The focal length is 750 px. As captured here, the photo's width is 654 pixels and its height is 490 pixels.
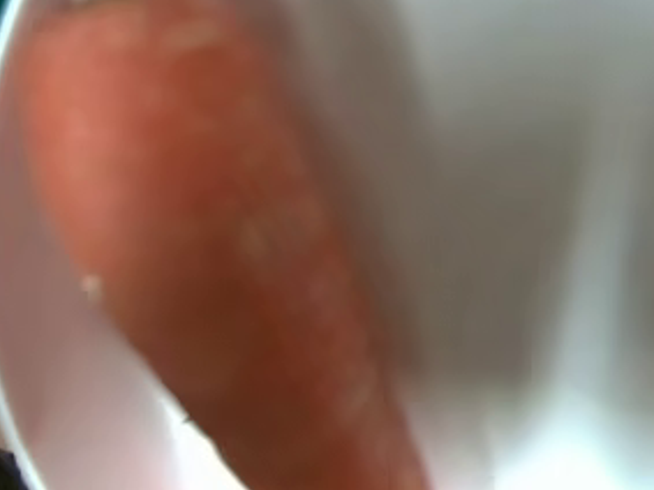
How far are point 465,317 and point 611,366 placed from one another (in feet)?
0.078

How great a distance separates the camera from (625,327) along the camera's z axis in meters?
0.109

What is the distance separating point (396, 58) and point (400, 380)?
5.1 centimetres

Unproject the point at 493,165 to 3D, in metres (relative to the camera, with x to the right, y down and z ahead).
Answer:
(0.023, -0.011, 0.102)

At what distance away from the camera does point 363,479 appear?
10.1 cm

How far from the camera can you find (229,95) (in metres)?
0.080

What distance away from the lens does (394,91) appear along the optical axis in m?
0.099

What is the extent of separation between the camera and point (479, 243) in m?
0.107

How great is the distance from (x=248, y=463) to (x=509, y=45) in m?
0.062

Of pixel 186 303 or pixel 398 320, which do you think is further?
pixel 398 320

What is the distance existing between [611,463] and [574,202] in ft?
0.154

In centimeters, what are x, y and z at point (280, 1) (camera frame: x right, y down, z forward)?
(-0.6, -3.1, 9.5)

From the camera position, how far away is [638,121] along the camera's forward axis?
95 mm

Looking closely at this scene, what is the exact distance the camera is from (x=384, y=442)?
0.340 feet

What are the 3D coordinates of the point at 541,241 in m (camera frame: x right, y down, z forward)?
(0.031, 0.000, 0.106)

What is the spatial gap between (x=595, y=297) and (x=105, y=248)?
6.9 centimetres

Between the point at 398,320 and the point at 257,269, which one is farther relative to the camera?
the point at 398,320

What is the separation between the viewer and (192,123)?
77 millimetres

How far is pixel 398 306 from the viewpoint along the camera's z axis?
11.3 centimetres

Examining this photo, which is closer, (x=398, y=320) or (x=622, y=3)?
(x=622, y=3)
